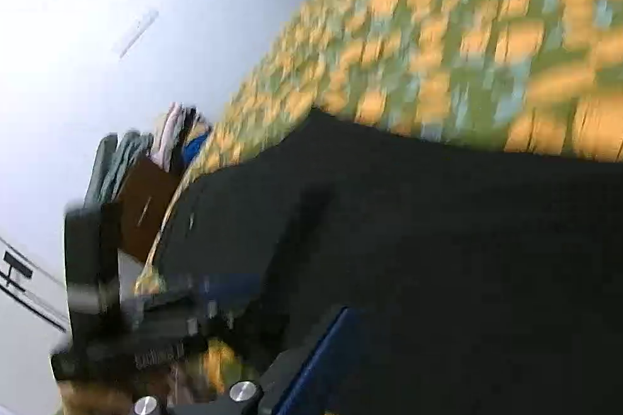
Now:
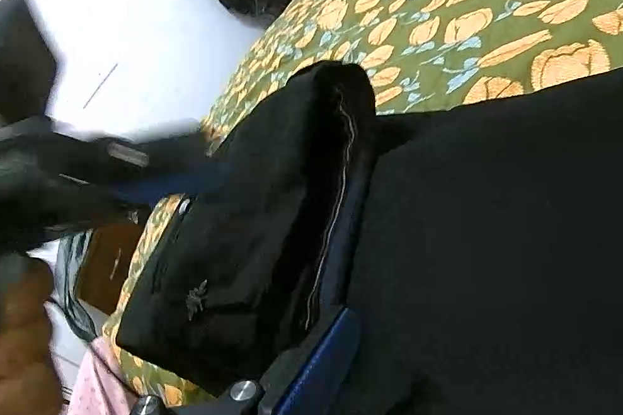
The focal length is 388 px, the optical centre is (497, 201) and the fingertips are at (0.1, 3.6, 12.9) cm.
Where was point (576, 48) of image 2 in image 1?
[618, 101]
